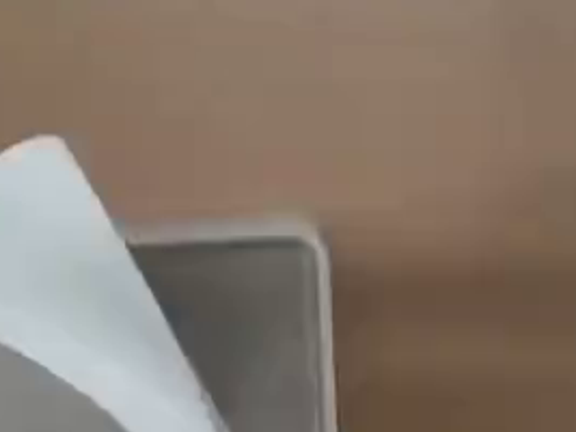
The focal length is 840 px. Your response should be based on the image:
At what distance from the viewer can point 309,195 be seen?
16.64 inches

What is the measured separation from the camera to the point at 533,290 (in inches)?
16.53

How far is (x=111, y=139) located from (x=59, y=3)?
71 mm

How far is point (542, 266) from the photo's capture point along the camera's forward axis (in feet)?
1.37

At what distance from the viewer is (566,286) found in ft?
1.37

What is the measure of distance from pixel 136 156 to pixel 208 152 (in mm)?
37

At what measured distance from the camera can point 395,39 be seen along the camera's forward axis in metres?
0.41

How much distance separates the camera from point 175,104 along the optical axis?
0.42 meters

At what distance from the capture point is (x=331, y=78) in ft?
1.36

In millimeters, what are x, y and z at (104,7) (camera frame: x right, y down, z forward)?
(-90, -102, 418)

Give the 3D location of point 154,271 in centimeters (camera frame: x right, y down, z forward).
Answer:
(-6.9, 2.9, 43.5)

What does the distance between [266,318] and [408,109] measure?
0.13m

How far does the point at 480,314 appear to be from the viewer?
0.42 m

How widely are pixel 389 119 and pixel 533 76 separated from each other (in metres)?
0.07

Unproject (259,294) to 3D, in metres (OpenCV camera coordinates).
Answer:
(-0.014, 0.041, 0.432)

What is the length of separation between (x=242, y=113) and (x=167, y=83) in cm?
4.0

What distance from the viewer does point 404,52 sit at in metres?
0.41

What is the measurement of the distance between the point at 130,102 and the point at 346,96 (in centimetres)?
10.8
